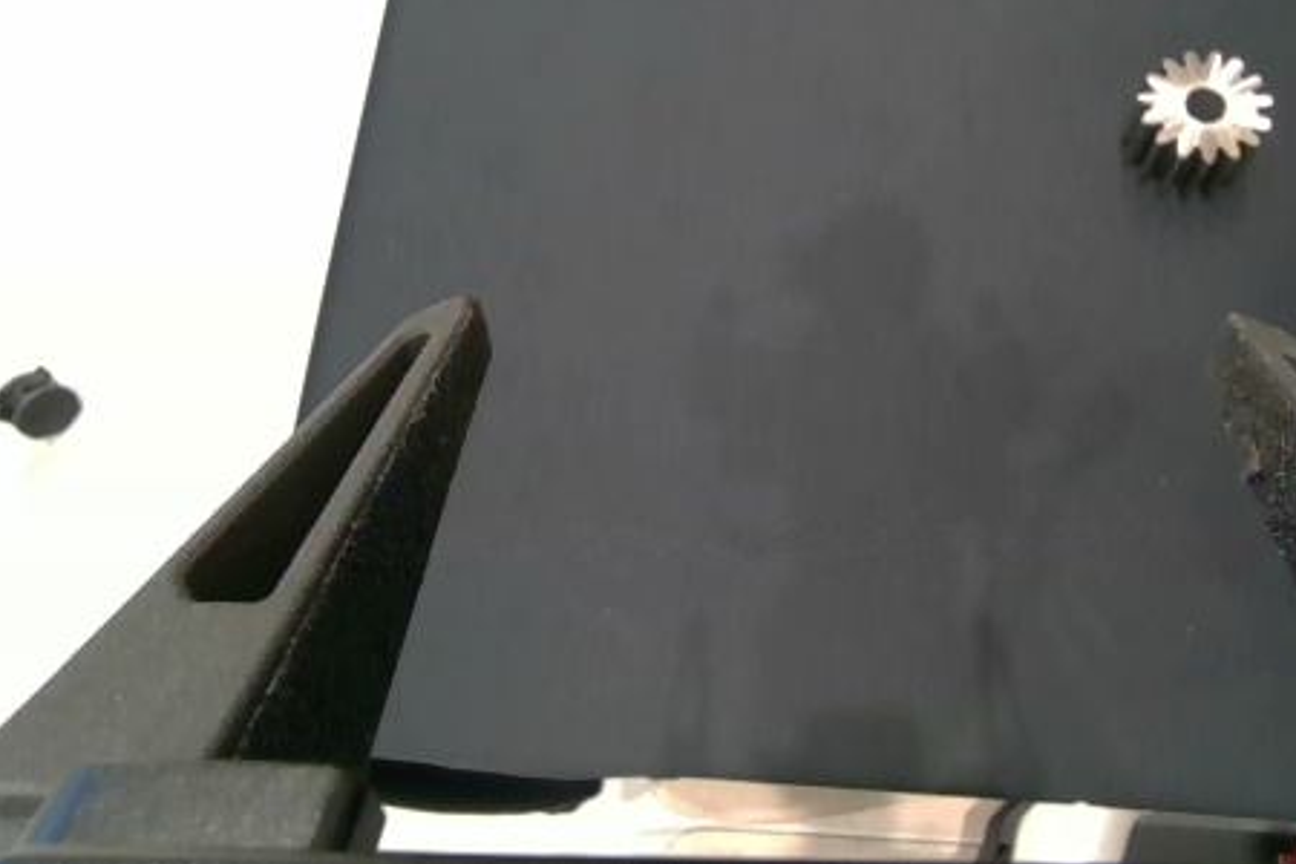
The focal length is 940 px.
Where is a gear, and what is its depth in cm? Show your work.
Position in the image: (1190, 139)
Edges: (1179, 184), (1222, 56)
Span in pixels = √((1222 - 1179)² + (184 - 56)²) = 135 px
Real span ≈ 5.3 cm
Depth = focal length × real span / span in pixels = 940 × 5.3 / 135 = 36.9 cm
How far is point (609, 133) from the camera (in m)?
0.43
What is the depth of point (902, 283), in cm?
39.1
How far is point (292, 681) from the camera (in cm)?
7.3
